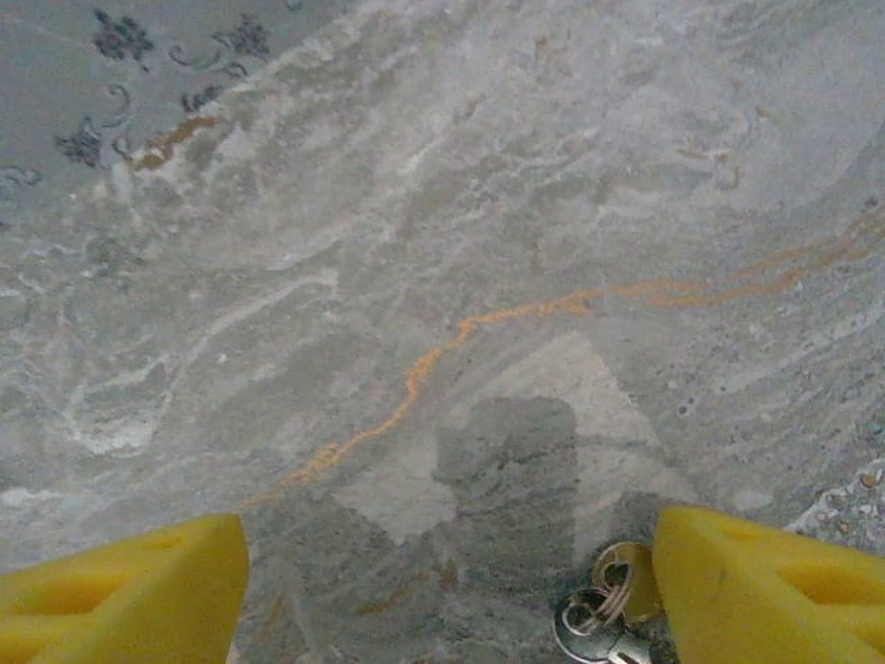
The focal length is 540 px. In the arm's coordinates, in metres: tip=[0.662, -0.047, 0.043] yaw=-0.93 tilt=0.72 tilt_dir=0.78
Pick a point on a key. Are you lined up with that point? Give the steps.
Key: at (598, 639)
Where the gripper would land if lowered straight down: (459, 529)
Gap right in the picture: about 0.026 m
Gap up in the picture: about -0.020 m
Picture right, in the arm's axes = (cos(yaw), sin(yaw)) = (cos(-0.93), sin(-0.93)) = (0.598, -0.802)
Picture up, in the arm's axes = (-sin(yaw), cos(yaw)) = (0.802, 0.598)
Move = gap right * picture right + gap up * picture up = 0.026 * (0.598, -0.802) + (-0.020) * (0.802, 0.598) = (0.000, -0.033) m
Target = tip + move = (0.662, -0.047) + (0.000, -0.033) = (0.662, -0.080) m
Length of the move = sqrt(0.000^2 + (-0.033)^2) = 0.033 m
Lined up (within 0.02 m)? 0.033 >= 0.02, so no
